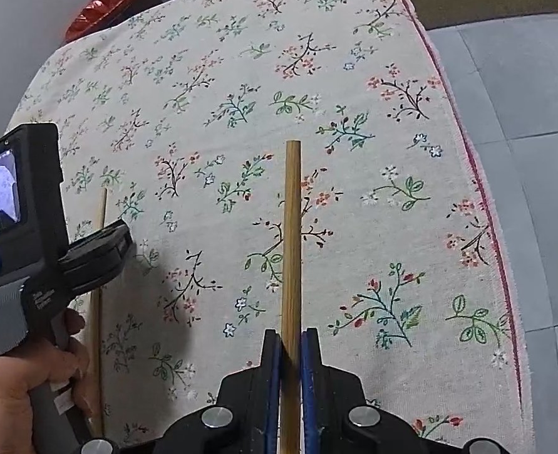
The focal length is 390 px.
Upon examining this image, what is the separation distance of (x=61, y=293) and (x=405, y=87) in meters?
0.251

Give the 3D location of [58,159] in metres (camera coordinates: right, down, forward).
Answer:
(-0.127, -0.040, 0.196)

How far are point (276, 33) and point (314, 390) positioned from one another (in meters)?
0.342

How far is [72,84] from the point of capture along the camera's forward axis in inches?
20.37

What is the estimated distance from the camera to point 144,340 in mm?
262

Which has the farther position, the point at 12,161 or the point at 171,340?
the point at 171,340

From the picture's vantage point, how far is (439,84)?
24.2 cm

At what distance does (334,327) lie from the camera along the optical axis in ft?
0.674

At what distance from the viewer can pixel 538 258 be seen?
1.435 ft

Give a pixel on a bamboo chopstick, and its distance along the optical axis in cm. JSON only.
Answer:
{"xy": [290, 226], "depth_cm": 13.8}

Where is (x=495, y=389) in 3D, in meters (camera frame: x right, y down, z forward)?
(0.104, 0.077, 0.152)

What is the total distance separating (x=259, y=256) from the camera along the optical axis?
0.812ft

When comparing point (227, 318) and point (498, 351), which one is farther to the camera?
point (227, 318)

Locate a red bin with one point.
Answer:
[112,3]

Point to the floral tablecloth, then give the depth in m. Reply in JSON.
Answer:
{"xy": [356, 100], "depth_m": 0.267}

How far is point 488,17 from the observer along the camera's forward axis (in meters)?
0.634

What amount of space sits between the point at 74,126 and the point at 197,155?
26.2 cm

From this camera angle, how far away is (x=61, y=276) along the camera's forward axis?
0.560ft

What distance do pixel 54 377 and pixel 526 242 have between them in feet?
1.785

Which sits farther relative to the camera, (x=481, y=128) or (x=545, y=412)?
(x=481, y=128)
